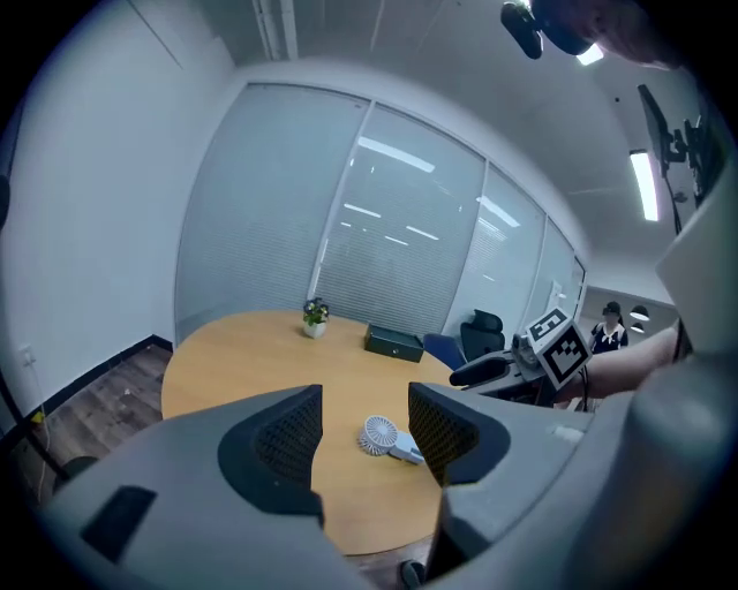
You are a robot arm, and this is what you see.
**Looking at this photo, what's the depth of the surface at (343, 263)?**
Roughly 47.6in.

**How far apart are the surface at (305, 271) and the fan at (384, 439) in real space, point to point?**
It comes to 43.7in.

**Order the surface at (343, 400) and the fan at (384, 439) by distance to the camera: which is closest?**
The fan at (384, 439), it seems.

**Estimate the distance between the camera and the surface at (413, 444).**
Estimated at 10.8in.

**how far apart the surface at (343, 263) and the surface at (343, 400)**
I get 37.7in.

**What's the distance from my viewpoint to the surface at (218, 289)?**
Approximately 42.1in.

